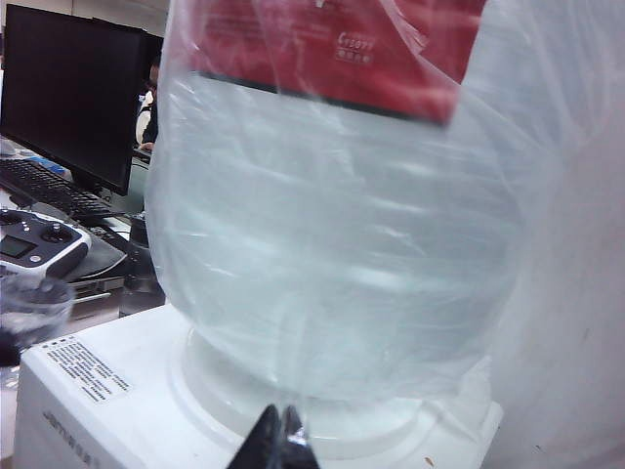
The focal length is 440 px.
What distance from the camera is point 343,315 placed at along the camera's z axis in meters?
0.230

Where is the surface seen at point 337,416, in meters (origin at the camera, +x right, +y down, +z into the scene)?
(0.013, 0.124, 0.301)

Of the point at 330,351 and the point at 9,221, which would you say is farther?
the point at 9,221

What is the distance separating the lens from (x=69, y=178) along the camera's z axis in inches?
45.70

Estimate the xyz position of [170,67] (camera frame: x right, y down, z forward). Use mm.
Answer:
(-79, -88, 237)

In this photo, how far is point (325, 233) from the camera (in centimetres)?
21.4

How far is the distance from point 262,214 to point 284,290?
0.041 m

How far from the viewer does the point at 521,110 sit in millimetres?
202

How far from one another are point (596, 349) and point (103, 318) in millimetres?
702

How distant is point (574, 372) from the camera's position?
398 mm

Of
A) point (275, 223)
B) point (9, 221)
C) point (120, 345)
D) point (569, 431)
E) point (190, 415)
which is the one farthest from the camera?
point (9, 221)

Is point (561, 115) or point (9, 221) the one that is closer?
point (561, 115)

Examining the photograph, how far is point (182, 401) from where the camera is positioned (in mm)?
308

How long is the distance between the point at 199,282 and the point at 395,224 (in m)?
0.114

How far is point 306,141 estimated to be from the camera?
8.08 inches

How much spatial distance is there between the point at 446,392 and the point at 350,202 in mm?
155

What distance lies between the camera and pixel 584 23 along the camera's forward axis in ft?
0.650
